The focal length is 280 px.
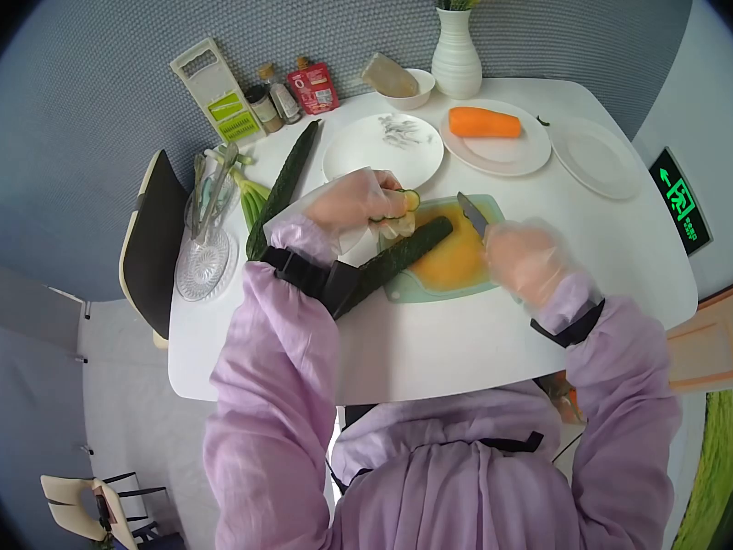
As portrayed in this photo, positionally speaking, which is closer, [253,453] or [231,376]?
[253,453]

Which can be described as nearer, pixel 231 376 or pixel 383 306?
pixel 231 376

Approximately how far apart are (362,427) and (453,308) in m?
0.292

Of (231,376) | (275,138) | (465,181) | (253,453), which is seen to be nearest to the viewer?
(253,453)

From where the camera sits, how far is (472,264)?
0.353 metres

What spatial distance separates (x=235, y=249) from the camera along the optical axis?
18.45 inches

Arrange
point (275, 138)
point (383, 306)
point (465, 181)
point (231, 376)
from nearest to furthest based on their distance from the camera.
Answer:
1. point (231, 376)
2. point (383, 306)
3. point (465, 181)
4. point (275, 138)

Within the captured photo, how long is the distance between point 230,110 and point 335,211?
459 mm

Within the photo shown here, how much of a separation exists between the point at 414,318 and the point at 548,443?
346 mm

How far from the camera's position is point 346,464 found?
419 millimetres

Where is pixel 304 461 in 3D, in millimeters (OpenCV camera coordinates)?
(-60, 175, 219)

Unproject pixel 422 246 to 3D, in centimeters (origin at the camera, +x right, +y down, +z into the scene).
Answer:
(7.0, -3.6, 34.8)

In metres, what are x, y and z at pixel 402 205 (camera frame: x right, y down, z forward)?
(0.039, -0.076, 0.302)

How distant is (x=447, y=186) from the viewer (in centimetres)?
40.8

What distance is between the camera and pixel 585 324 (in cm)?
20.7

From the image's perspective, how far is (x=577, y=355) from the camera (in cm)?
22.0

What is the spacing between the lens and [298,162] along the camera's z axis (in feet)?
1.549

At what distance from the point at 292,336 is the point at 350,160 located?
1.086 ft

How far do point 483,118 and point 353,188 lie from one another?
282 millimetres

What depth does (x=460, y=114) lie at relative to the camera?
0.393 metres

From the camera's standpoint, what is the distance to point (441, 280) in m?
0.356

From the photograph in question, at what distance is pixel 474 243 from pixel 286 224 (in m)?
0.244
